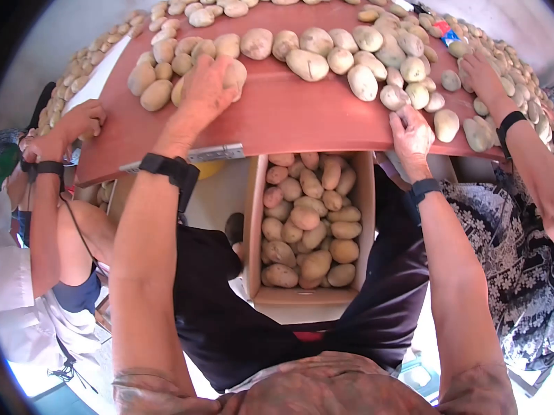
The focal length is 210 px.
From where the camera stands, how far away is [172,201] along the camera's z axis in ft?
0.760

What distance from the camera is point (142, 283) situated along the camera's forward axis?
183mm

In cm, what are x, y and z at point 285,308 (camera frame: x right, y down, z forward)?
(1.6, 23.0, 44.9)

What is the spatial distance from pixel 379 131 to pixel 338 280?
36.6cm

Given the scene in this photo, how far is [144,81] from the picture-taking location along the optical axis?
11.36 inches

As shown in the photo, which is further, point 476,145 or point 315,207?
point 315,207

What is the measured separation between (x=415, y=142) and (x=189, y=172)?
1.168 ft

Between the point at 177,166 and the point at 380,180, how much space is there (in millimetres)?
545

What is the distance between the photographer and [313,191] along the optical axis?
53.4 centimetres

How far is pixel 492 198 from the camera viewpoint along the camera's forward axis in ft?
0.933

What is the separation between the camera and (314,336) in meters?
0.375

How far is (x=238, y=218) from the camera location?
25.96 inches

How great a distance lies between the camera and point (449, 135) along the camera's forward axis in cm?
29.1

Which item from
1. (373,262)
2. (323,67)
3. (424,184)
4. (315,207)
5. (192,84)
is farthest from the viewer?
(315,207)

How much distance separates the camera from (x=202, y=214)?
719 mm

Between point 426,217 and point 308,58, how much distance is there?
32.9 cm

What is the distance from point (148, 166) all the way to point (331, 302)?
1.564 ft

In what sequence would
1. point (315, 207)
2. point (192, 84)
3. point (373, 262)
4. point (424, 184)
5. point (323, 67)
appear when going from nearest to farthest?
point (192, 84) → point (424, 184) → point (323, 67) → point (373, 262) → point (315, 207)

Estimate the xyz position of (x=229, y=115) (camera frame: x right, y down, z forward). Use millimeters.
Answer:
(-82, -154, 331)

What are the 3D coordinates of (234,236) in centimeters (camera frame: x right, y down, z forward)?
(-12.9, 8.9, 64.0)

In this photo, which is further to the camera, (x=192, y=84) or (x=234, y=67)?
(x=234, y=67)

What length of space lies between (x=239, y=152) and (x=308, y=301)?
1.226 feet

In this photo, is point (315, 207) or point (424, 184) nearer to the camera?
point (424, 184)
